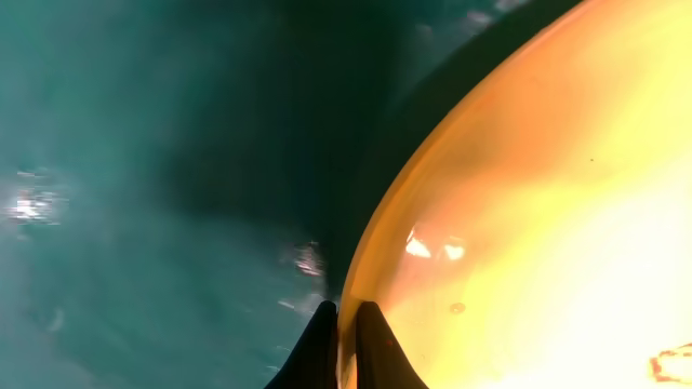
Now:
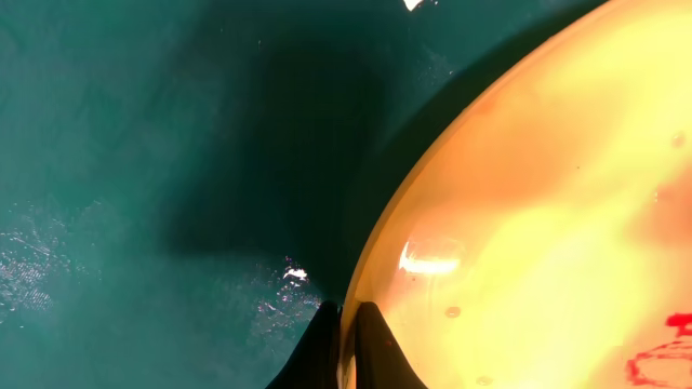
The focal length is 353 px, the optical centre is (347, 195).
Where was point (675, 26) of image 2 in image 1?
out of view
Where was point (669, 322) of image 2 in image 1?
out of view
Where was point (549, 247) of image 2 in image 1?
out of view
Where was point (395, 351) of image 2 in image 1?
on the gripper
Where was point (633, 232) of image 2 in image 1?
out of view
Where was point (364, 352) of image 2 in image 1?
on the gripper
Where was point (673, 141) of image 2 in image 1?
out of view
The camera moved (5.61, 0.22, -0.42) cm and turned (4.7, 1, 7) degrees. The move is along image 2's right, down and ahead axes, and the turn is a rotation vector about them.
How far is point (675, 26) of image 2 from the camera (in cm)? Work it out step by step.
Match in image 1: out of view, so can't triangulate
Depth ≈ 7.1 cm
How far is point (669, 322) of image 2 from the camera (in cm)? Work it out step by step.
Match in image 1: out of view, so can't triangulate
Depth ≈ 10.1 cm
